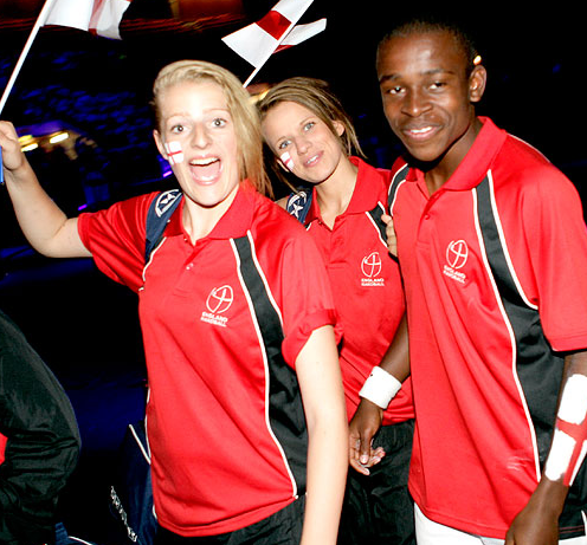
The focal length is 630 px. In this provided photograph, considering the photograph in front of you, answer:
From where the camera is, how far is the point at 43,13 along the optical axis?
2.30 m

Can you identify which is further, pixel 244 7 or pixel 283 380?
pixel 244 7

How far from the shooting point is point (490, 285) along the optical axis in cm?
181

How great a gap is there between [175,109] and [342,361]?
1343 millimetres

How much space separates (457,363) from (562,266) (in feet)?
1.62

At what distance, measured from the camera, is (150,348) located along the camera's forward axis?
190cm

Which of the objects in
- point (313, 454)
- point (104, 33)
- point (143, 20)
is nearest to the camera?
point (313, 454)

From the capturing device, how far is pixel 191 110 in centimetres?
194

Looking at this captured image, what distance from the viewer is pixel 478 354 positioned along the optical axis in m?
1.89

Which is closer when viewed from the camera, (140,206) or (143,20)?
(140,206)

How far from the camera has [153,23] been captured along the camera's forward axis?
1999 centimetres

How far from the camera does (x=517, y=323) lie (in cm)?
178

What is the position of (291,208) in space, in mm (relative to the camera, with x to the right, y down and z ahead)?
(-9, -323, 3166)

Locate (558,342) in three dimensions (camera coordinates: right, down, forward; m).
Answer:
(0.69, 0.18, 1.65)

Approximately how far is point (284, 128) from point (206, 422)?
161 cm

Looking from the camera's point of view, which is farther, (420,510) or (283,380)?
(420,510)

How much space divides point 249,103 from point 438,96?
60 centimetres

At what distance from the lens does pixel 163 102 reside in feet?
6.55

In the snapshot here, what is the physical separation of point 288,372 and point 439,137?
0.88 metres

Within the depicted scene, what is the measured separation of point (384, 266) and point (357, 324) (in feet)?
0.90

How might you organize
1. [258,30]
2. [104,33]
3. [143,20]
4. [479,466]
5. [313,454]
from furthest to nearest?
1. [143,20]
2. [258,30]
3. [104,33]
4. [479,466]
5. [313,454]

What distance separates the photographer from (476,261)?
182 cm

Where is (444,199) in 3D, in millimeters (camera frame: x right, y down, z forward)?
(470, -229, 1949)
